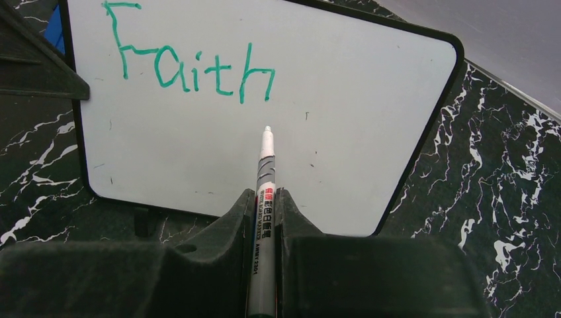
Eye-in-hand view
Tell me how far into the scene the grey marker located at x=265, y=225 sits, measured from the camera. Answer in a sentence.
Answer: The distance from the camera to the grey marker located at x=265, y=225 is 12.5 cm.
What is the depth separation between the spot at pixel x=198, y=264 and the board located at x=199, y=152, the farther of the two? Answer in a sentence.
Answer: With the spot at pixel x=198, y=264 set to zero depth, the board located at x=199, y=152 sits at 21.4 cm.
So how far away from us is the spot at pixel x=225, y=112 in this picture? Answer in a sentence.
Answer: Measured from the camera, the spot at pixel x=225, y=112 is 23.7 cm away.
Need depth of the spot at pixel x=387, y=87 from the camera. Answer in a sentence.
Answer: Relative to the camera, the spot at pixel x=387, y=87 sits at a depth of 22.4 cm.
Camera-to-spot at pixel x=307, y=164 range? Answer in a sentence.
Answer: The camera sees the spot at pixel x=307, y=164 at a depth of 26.2 cm.
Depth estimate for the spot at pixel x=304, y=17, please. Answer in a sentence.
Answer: The spot at pixel x=304, y=17 is at a depth of 19.9 cm.
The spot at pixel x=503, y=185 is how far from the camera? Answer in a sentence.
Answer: The z-distance from the camera to the spot at pixel x=503, y=185 is 41.0 cm.
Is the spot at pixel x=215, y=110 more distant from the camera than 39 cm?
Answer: nope
